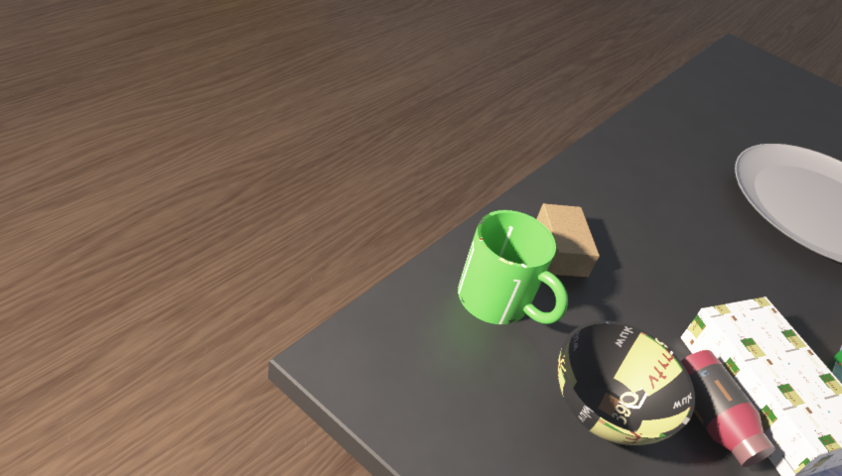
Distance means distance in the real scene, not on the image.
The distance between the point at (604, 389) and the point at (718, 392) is 93 millimeters.
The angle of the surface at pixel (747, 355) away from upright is 89°.
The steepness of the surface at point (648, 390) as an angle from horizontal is 53°.
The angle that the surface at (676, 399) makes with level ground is 68°.
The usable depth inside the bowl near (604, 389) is 52 millimeters.
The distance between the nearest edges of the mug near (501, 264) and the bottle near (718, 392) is 108 millimeters.
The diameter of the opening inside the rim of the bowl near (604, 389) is 106 millimeters.
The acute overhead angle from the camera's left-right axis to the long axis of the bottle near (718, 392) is 70°.
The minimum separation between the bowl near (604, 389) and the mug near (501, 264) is 23 millimeters.
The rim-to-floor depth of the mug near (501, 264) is 77 millimeters.
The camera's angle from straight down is 47°.
